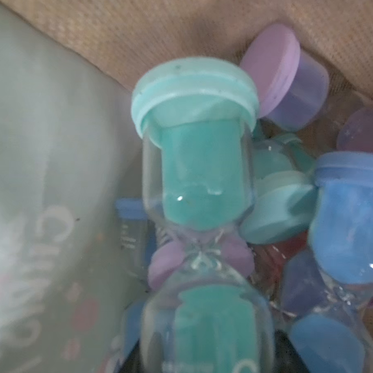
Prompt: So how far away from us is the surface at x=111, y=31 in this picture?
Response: That's 9.8 cm.

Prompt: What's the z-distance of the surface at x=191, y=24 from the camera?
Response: It's roughly 10.5 cm from the lens.

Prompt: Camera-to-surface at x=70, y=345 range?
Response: The surface at x=70, y=345 sits about 12.6 cm away.

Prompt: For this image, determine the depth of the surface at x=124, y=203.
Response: It's about 14.2 cm away.

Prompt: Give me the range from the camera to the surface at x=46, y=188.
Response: Close to 10.2 cm.

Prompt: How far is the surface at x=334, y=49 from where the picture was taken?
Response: About 12.5 cm from the camera.

